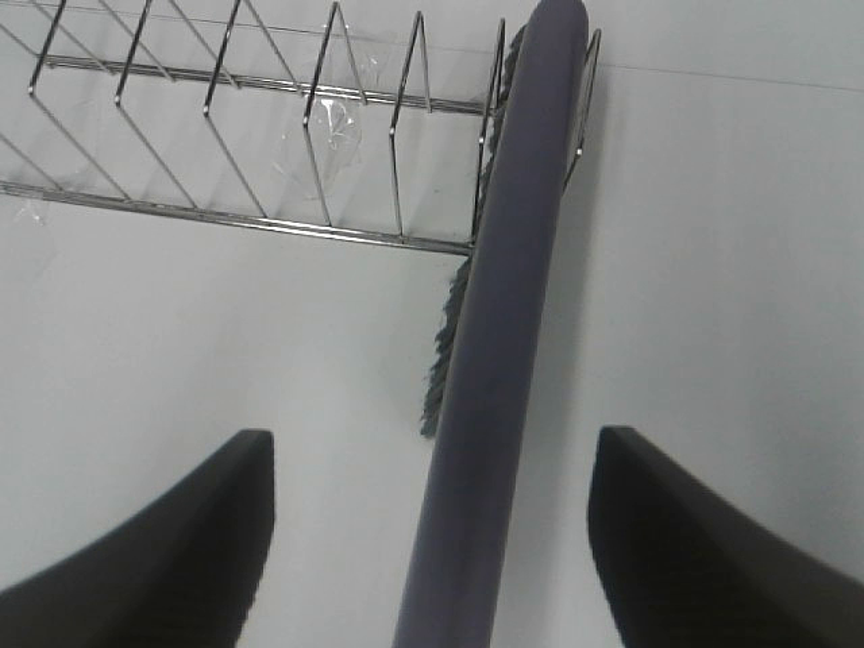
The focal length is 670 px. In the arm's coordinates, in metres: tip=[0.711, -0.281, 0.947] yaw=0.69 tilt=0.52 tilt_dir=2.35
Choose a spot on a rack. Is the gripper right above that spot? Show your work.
Rack: at (115, 196)
Spot straight below the gripper: (442, 440)
Offset right in the picture ≈ -0.188 m
Offset up in the picture ≈ 0.130 m
Picture right, in the arm's axes = (cos(yaw), sin(yaw)) = (cos(0.69), sin(0.69)) = (0.771, 0.637)
Picture up, in the arm's axes = (-sin(yaw), cos(yaw)) = (-0.637, 0.771)
Move = offset right × picture right + offset up × picture up = -0.188 × (0.771, 0.637) + 0.130 × (-0.637, 0.771) = (-0.228, -0.020) m
New position = tip + move = (0.711, -0.281) + (-0.228, -0.020) = (0.483, -0.301) m
Distance to move = √((-0.228)² + (-0.020)²) = 0.229 m
Lined up (within 0.02 m)? 0.229 ≥ 0.02, so no
